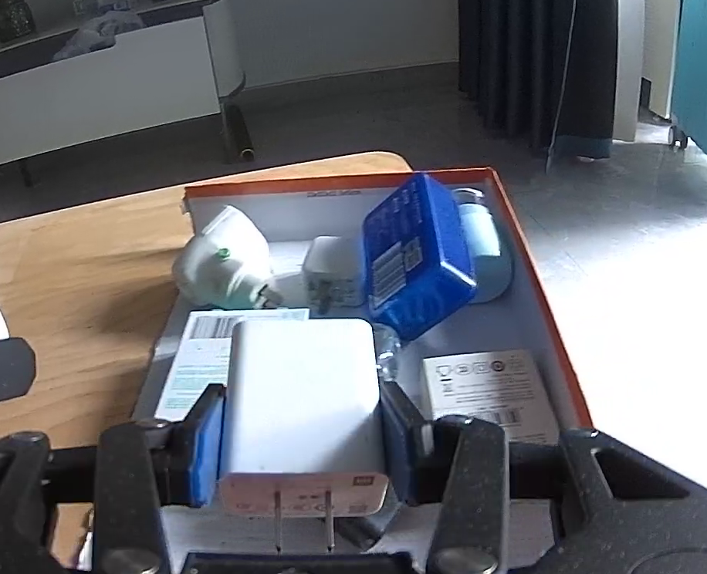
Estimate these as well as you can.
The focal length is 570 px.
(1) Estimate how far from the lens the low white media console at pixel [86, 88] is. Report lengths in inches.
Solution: About 43.3 inches.
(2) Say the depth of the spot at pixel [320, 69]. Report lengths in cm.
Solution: About 165.3 centimeters.
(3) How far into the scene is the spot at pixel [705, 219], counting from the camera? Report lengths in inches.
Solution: About 43.1 inches.
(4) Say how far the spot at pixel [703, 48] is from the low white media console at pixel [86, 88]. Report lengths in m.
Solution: About 1.444 meters.
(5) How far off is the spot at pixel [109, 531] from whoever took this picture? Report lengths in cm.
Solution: About 6.1 centimeters.
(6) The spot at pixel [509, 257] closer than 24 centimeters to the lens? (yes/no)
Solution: No.
